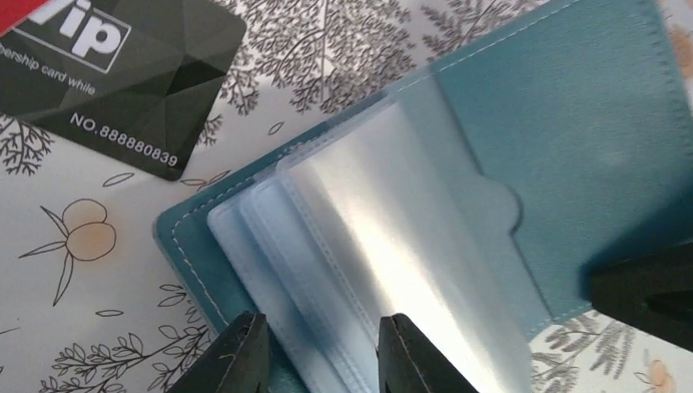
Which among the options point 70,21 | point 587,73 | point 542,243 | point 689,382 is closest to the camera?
point 70,21

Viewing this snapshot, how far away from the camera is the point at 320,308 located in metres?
0.104

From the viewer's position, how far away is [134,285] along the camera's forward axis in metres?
0.104

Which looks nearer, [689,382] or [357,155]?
[357,155]

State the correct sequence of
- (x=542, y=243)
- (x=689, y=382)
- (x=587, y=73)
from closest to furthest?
1. (x=587, y=73)
2. (x=542, y=243)
3. (x=689, y=382)

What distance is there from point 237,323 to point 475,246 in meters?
0.081

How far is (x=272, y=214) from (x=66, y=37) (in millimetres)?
70

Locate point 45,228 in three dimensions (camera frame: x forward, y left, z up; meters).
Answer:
(0.096, 0.070, -0.007)

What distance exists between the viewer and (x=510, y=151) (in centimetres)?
13.7

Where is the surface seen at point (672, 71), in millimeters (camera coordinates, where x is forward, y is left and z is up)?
(125, -91, 35)

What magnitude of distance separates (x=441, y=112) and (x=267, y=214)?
2.55 inches

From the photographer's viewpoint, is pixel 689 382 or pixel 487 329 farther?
pixel 689 382

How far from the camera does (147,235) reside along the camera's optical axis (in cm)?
10.7

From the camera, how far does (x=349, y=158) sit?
0.106 meters

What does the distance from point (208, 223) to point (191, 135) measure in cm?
2.8

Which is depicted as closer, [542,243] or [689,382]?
[542,243]

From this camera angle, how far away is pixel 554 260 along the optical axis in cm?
15.1

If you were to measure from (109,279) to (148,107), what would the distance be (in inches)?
1.76

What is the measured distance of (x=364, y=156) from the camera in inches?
4.30

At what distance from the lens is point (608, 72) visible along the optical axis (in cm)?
12.5

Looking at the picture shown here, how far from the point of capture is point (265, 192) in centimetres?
9.9

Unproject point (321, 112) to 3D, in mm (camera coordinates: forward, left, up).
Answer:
(135, 8, 26)

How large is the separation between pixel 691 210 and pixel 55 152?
0.182 m
